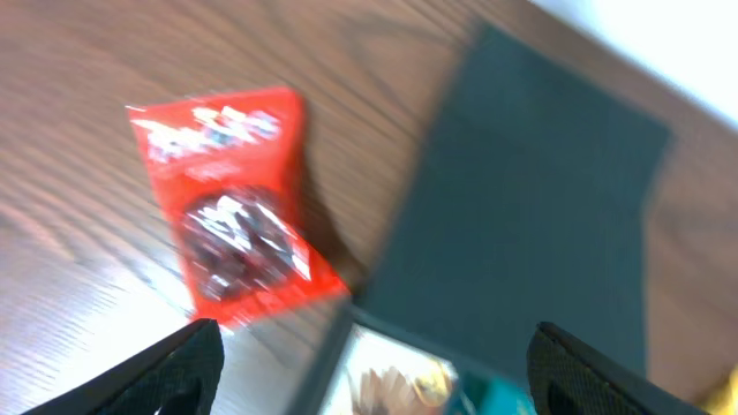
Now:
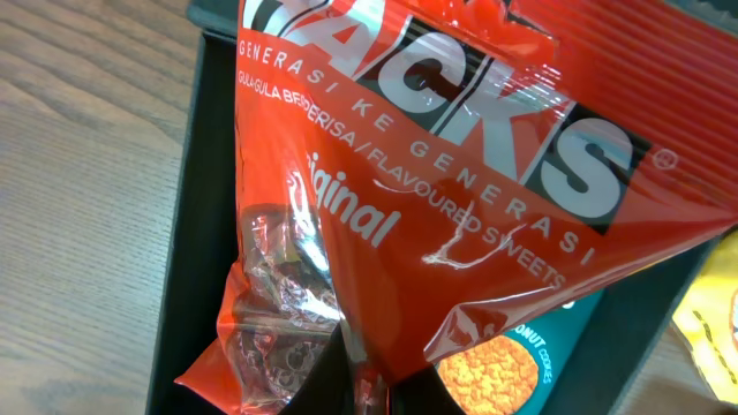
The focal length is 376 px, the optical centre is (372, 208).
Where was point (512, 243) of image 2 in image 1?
out of view
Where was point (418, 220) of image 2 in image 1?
out of view
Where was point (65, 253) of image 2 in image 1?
out of view
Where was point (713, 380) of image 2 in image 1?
out of view
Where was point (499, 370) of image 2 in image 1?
out of view
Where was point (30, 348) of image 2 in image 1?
out of view
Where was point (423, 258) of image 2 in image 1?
out of view
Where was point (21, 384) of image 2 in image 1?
out of view
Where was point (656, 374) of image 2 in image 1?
out of view
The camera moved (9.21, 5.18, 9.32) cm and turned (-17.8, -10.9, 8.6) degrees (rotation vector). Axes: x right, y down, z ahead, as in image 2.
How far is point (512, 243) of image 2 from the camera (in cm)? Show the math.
In image 1: out of view, so can't triangulate
Depth by eye ≈ 7.4 cm
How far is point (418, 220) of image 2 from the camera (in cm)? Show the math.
In image 1: out of view, so can't triangulate
Depth by eye ≈ 7.7 cm
